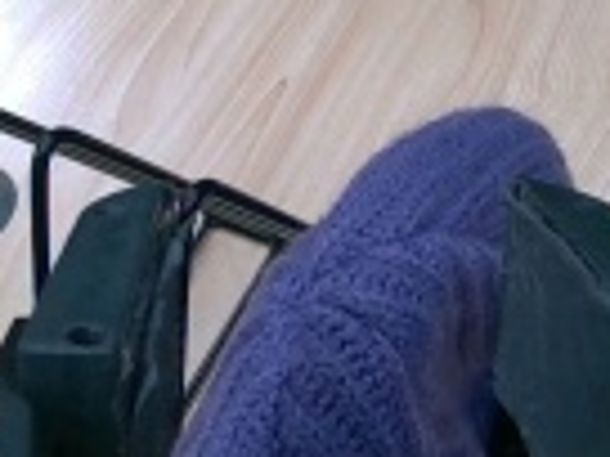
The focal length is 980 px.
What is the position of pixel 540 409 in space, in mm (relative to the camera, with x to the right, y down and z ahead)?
(23, 18, 97)

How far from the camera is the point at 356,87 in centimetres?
41.5

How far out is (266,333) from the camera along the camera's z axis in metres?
0.14

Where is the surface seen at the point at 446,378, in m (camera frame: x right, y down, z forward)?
(0.019, 0.021, 0.139)

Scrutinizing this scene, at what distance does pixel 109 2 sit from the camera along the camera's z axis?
0.47 m

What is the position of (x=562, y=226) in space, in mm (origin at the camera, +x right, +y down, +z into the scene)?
(25, 0, 97)

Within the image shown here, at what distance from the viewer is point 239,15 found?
0.45 m

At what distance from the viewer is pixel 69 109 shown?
0.43 meters

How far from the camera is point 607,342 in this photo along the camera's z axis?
0.08 m

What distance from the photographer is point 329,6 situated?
17.53 inches

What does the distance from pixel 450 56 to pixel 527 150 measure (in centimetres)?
24.4

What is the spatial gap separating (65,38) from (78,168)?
0.265 ft

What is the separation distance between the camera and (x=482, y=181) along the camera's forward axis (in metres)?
0.17

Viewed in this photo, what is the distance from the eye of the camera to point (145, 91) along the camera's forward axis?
42.9 centimetres
